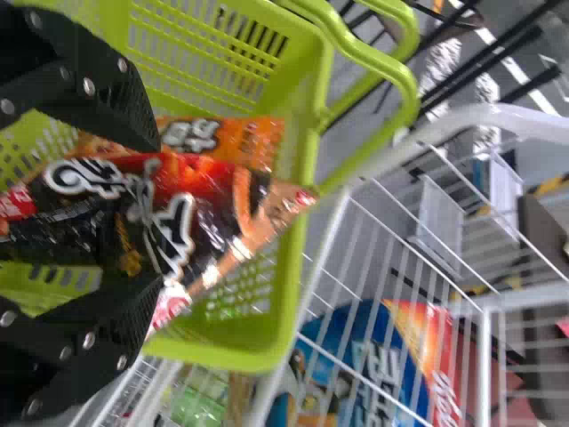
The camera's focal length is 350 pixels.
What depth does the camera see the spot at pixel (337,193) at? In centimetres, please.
38.7

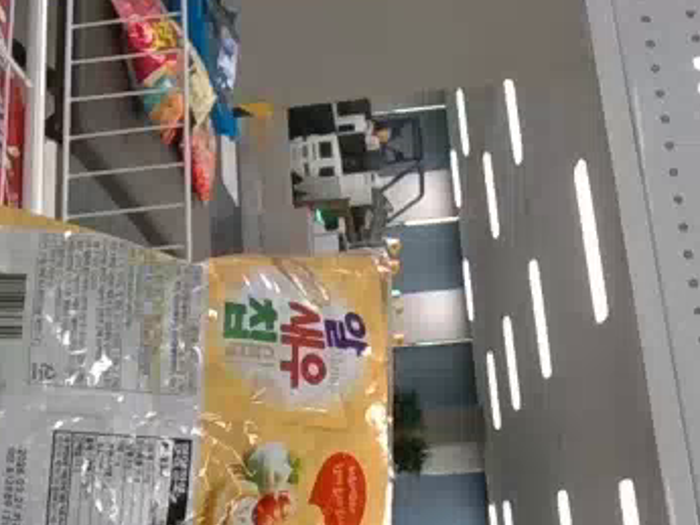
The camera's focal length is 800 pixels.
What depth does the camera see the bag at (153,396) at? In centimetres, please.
36.0

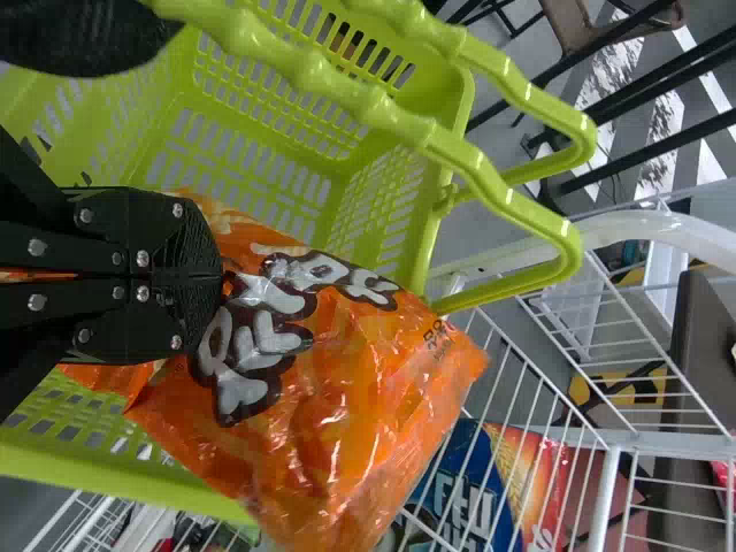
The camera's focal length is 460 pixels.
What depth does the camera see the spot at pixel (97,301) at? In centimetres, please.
11.2

